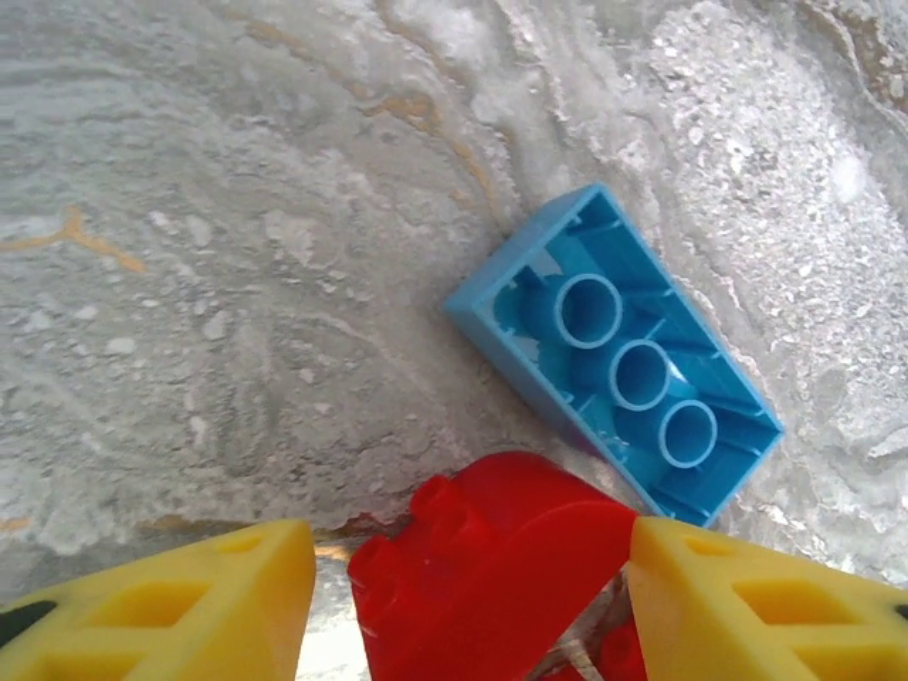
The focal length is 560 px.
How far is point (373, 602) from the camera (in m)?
0.09
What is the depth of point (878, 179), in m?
0.14
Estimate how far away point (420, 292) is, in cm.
11.0
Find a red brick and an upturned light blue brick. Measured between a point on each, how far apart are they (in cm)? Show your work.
Red brick: at (490, 561), depth ≈ 8.6 cm
Upturned light blue brick: at (613, 372), depth ≈ 9.8 cm
Gap in the image plane ≈ 3.6 cm
Depth gap = 9.8 - 8.6 = 1.2 cm
Distance = √(gap in the image plane² + depth gap²) = √(3.6² + 1.2²) = 3.8 cm
